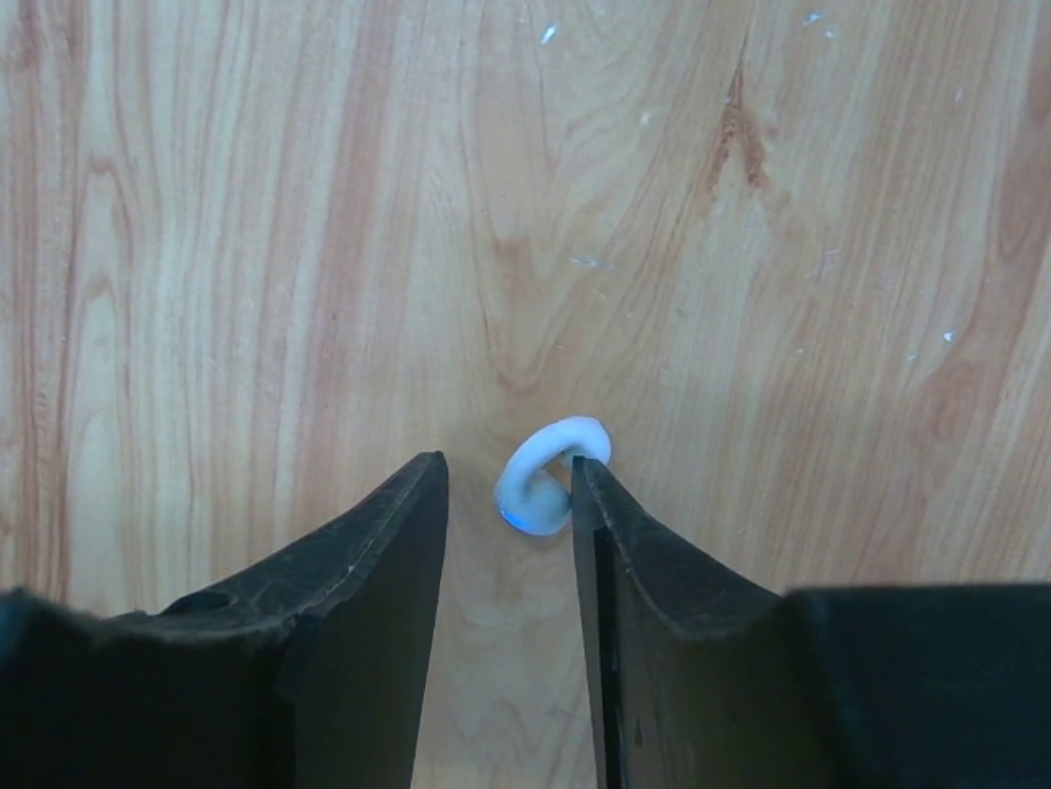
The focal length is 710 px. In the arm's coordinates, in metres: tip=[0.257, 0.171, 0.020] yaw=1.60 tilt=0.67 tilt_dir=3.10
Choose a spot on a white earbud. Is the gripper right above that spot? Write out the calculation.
White earbud: at (532, 497)
Where the gripper would land: (509, 463)
Offset right in the image: about 0.006 m
Offset up in the image: about -0.008 m
Image right, in the arm's axes = (cos(yaw), sin(yaw)) = (cos(1.60), sin(1.60)) = (-0.029, 1.000)
Image up, in the arm's axes = (-sin(yaw), cos(yaw)) = (-1.000, -0.029)
Move = offset right * image right + offset up * image up = 0.006 * (-0.029, 1.000) + (-0.008) * (-1.000, -0.029) = (0.008, 0.006) m
New position = tip + move = (0.257, 0.171) + (0.008, 0.006) = (0.265, 0.177) m
Length of the move = sqrt(0.008^2 + 0.006^2) = 0.010 m
Lined up (within 0.02 m)? 0.010 < 0.02, so yes
